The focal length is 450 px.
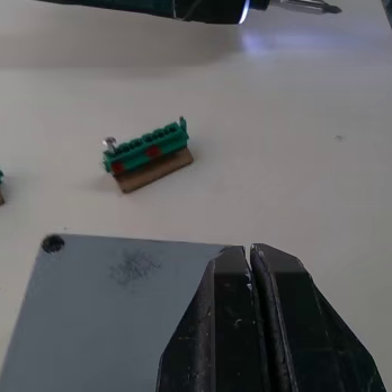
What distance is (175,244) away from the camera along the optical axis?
0.16 meters

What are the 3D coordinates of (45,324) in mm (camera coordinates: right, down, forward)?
(-48, 41, 139)

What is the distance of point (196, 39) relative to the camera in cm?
31.3

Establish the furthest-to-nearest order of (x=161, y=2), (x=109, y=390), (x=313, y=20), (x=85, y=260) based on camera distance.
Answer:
(x=313, y=20)
(x=161, y=2)
(x=85, y=260)
(x=109, y=390)

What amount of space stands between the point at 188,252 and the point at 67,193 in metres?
0.11

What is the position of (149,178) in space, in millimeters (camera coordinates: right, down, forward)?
(-25, -9, 241)

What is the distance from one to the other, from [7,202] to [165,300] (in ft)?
0.43

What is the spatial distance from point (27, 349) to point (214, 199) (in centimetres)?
12.7

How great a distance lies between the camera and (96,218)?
22.9 cm

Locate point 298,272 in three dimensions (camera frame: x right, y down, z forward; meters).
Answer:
(0.018, 0.013, 0.075)

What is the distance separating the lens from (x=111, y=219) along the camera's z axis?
0.23 metres

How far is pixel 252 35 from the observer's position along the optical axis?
317mm

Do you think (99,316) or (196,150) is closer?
(99,316)

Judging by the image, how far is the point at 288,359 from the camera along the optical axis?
60 mm

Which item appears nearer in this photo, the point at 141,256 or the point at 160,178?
the point at 141,256

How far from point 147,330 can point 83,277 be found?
0.097 ft

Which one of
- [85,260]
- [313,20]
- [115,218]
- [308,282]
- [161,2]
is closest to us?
[308,282]

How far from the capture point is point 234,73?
0.29 meters

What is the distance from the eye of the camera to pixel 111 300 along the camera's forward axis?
0.472 feet

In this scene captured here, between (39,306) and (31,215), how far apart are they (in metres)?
0.10

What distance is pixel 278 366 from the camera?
0.06m

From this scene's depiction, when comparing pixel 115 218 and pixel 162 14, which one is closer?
pixel 115 218
